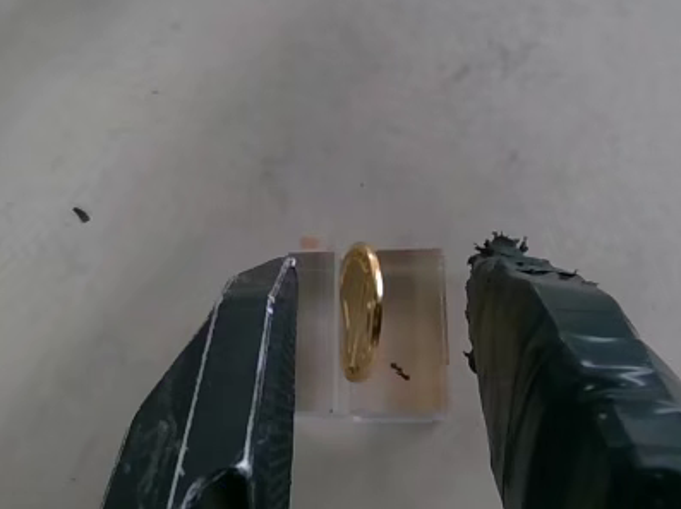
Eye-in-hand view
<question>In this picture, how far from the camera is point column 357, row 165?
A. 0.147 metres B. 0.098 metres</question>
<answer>A</answer>
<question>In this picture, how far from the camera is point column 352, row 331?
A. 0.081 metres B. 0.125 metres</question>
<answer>B</answer>
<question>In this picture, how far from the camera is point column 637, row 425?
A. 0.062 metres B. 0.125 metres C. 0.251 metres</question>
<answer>A</answer>
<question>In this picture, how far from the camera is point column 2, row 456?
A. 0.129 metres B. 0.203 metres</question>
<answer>A</answer>
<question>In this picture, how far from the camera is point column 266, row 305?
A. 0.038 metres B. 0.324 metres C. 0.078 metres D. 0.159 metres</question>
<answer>C</answer>
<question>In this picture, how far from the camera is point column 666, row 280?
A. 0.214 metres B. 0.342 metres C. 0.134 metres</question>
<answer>C</answer>
